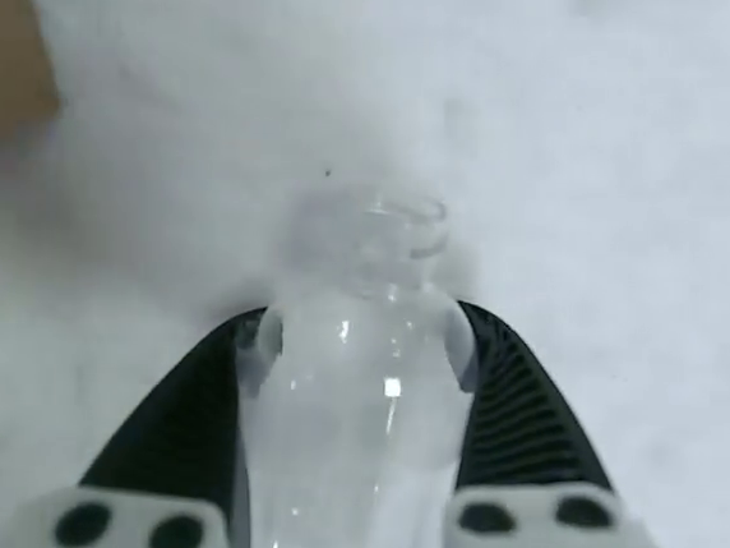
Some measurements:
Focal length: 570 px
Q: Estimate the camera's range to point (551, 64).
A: Point (551, 64) appears at a camera distance of 121 mm.
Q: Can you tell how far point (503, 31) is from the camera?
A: Seen from the camera, point (503, 31) lies at a depth of 118 mm.
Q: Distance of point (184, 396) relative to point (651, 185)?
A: Straight-line distance, point (651, 185) to point (184, 396): 111 mm.
